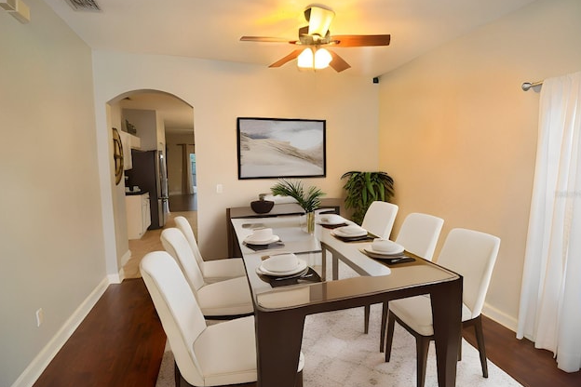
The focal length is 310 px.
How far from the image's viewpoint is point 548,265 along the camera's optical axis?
2195 mm

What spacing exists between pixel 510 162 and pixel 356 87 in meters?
2.37

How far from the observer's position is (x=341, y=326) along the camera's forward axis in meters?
2.64

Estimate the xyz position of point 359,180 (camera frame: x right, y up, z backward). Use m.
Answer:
(0.96, 0.17, -4.25)

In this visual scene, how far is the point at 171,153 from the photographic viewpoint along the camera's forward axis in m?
12.7

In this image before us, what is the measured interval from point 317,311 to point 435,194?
272cm

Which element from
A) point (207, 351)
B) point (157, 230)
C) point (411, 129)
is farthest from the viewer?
point (157, 230)

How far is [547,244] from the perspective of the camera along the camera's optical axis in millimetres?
2217

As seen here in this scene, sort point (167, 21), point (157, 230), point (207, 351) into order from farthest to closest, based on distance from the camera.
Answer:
point (157, 230)
point (167, 21)
point (207, 351)

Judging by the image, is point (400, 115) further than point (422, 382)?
Yes

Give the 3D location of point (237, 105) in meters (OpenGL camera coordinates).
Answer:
(-0.67, 1.12, -3.93)

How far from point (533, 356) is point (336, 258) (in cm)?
165

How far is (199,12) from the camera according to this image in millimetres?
2542

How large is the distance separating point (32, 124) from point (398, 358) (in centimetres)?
305

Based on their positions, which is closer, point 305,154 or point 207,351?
point 207,351

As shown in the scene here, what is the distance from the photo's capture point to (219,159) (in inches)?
154

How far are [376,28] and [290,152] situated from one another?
1819 mm

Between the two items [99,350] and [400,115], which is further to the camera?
[400,115]

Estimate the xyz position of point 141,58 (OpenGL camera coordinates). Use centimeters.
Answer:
(-169, 155, -354)

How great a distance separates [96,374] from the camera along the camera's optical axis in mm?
2116

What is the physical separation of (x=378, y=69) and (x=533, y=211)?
8.58 feet

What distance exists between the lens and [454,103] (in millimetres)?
3151

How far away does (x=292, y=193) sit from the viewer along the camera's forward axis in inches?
95.4
